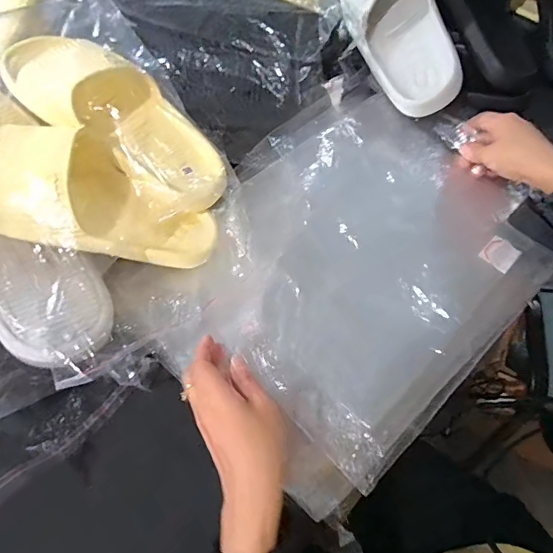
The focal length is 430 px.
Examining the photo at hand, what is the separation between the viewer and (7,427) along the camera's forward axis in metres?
0.378

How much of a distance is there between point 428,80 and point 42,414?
52.2 centimetres

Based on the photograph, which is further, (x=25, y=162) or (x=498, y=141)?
(x=498, y=141)

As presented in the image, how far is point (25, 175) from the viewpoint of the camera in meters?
0.389

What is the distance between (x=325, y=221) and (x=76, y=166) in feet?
0.810

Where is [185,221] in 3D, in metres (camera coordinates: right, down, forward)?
(-0.096, -0.058, 0.470)

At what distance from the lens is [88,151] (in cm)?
43.4

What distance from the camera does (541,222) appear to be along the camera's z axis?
16.87 inches

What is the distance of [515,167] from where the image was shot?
16.50 inches

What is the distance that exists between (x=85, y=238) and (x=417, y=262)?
31.8cm

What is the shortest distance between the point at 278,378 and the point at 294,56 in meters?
0.366

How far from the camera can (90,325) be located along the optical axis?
366mm

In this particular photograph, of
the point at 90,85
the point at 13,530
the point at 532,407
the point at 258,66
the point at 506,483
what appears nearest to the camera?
the point at 13,530

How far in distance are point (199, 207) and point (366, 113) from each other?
0.835 ft

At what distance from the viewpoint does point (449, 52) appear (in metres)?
0.478

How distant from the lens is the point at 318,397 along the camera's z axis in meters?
0.392

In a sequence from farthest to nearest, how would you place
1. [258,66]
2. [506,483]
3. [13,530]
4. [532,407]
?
[506,483], [532,407], [258,66], [13,530]

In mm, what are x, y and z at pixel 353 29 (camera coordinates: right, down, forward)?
(98, -311, 549)

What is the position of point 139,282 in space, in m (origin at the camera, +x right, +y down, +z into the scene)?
(-0.140, 0.007, 0.455)

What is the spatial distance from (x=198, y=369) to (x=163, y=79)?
33.5cm

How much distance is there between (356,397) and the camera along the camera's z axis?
1.271 feet

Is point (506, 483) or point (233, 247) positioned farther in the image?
point (506, 483)

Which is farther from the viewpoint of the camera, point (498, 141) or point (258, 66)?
point (258, 66)
